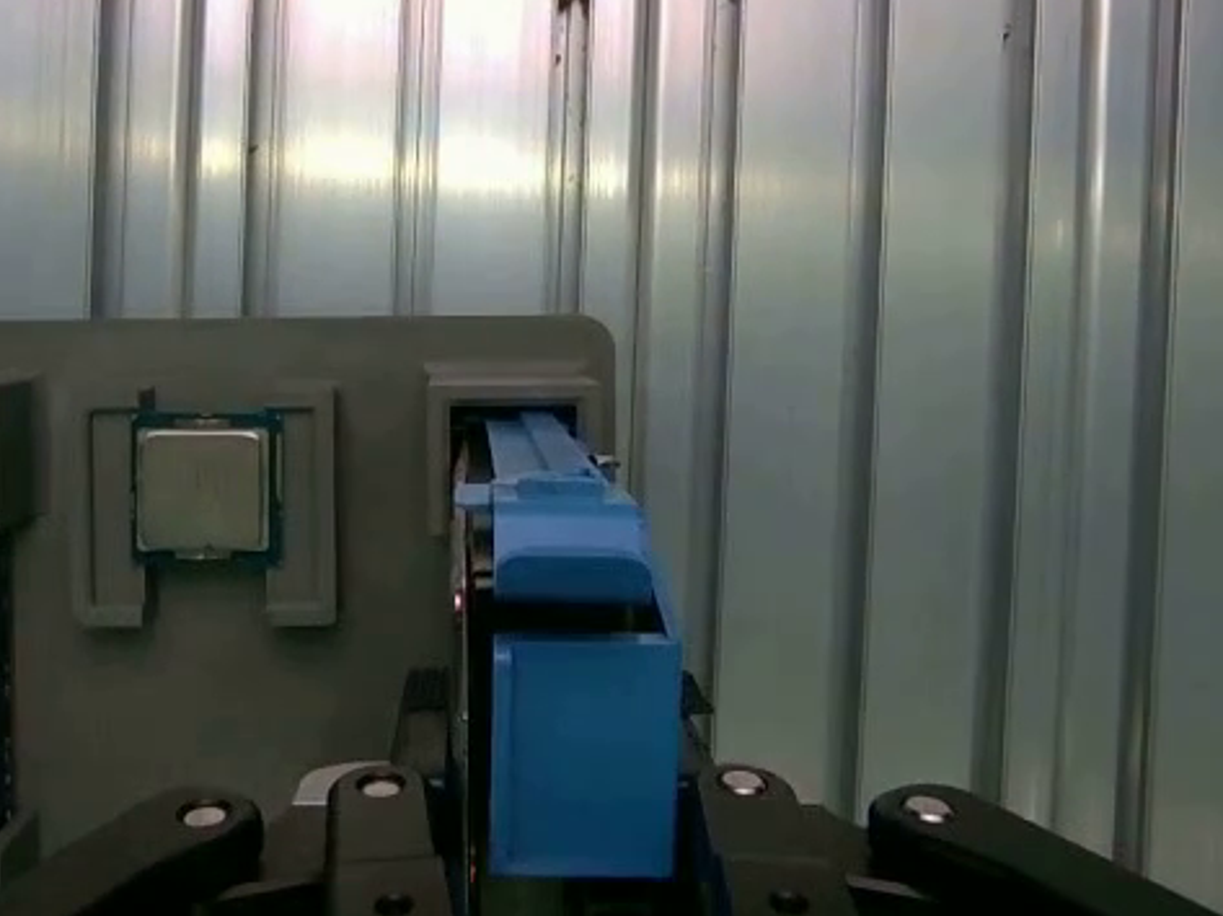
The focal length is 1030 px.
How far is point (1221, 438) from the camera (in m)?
0.277
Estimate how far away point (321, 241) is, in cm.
27.0
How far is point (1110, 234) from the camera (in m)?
0.276
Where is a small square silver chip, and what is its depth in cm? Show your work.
Location: (202, 477)
Edges: (138, 490), (267, 490)
Span in the image = 267 - 138 = 129 px
Real span ≈ 3.2 cm
Depth = focal length * real span / span in the image = 1030 * 3.2 / 129 = 25.6 cm
